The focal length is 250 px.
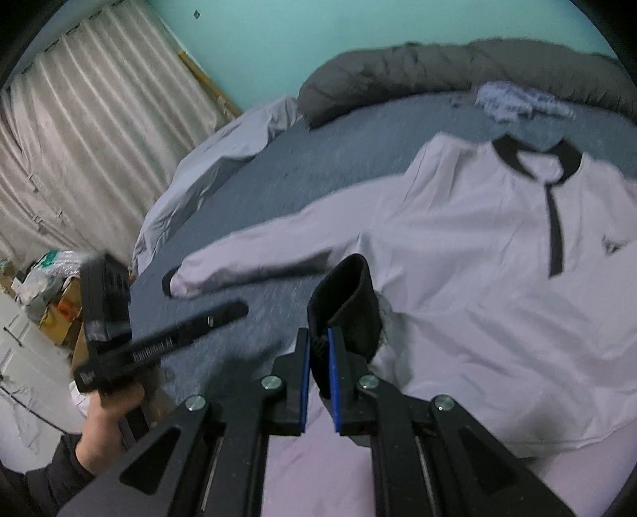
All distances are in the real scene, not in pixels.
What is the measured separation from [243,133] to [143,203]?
30.10 inches

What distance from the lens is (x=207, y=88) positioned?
51.07 inches

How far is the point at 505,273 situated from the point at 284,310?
260mm

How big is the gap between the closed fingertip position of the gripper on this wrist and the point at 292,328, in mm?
169

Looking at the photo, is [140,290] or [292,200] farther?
[140,290]

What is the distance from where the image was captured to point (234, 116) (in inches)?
58.08

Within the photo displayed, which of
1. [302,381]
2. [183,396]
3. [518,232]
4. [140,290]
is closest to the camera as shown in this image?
[302,381]

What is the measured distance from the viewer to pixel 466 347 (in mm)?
166

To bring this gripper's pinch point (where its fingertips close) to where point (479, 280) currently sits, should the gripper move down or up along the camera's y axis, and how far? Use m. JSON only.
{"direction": "up", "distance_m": 0.030}

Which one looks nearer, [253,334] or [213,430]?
[213,430]

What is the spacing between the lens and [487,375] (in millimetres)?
143

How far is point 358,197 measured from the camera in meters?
0.354

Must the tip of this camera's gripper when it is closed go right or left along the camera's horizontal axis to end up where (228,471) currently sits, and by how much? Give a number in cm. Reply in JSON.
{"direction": "left", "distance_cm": 2.4}

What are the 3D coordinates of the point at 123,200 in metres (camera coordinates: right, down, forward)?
(-1.178, -0.442, 1.082)

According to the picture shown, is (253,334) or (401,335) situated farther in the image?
(253,334)

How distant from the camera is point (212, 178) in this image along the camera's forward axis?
87.4cm

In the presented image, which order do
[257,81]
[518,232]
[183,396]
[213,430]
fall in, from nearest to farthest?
[213,430], [518,232], [183,396], [257,81]

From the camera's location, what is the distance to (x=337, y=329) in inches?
4.85

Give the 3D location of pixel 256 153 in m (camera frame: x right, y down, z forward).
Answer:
(-0.270, -0.528, 0.965)

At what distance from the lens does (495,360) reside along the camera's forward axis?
146mm

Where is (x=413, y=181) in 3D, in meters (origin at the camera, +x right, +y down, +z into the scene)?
(0.125, -0.120, 0.289)

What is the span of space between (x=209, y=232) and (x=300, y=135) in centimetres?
54.5

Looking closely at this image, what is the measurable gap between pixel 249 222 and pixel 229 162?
1.807 ft

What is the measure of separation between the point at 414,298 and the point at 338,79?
0.830 meters

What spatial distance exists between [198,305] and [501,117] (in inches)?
29.11

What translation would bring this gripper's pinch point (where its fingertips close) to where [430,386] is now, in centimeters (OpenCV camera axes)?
(8.6, 5.2, 3.2)

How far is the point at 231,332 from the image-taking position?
0.329m
